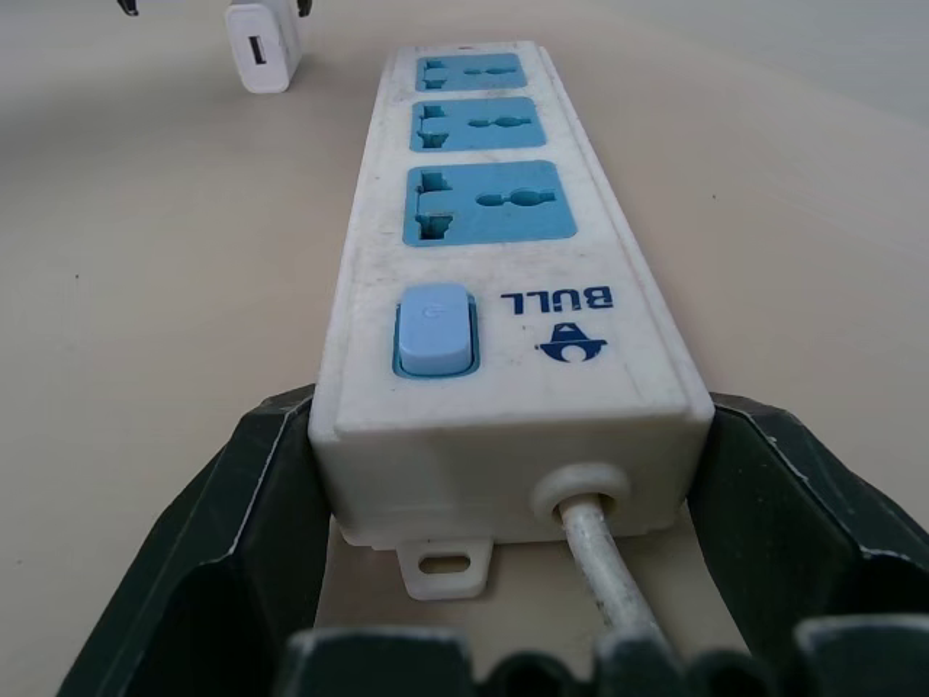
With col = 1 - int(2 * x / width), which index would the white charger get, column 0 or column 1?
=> column 1
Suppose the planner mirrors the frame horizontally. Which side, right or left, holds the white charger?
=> right
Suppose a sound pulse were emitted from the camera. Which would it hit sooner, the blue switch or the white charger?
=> the blue switch
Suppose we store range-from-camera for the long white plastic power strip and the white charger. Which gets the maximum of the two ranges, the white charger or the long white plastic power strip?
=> the white charger
